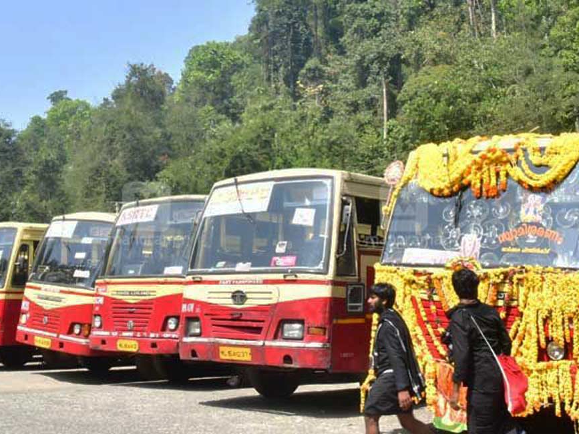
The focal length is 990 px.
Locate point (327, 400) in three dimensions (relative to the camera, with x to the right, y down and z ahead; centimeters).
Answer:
(49, 238, 1281)

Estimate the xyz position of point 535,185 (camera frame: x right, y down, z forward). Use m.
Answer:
(2.18, -0.28, 8.83)

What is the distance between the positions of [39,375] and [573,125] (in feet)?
74.0

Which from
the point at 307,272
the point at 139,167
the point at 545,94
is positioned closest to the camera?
the point at 307,272

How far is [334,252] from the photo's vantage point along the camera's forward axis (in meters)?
10.8

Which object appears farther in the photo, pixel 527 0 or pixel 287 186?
pixel 527 0

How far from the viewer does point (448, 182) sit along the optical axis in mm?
9307

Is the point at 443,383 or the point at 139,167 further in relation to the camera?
the point at 139,167

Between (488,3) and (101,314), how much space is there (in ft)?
180

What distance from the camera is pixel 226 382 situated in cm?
1538

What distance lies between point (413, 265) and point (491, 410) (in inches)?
101

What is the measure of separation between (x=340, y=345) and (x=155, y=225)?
4.37 m

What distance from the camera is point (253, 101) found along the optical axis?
252 ft

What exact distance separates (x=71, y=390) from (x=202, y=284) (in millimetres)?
2693

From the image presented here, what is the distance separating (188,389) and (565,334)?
6.91 meters

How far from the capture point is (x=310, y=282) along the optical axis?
10749 millimetres

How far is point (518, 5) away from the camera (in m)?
55.0

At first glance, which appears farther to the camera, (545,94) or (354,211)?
(545,94)

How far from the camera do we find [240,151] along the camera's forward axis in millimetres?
47960

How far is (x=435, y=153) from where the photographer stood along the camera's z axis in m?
9.52

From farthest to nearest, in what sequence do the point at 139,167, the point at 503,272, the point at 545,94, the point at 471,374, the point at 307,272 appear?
the point at 139,167
the point at 545,94
the point at 307,272
the point at 503,272
the point at 471,374

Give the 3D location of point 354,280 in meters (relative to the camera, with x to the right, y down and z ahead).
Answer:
(0.72, 0.71, 11.06)

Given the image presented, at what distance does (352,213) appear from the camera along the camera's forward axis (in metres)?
11.1
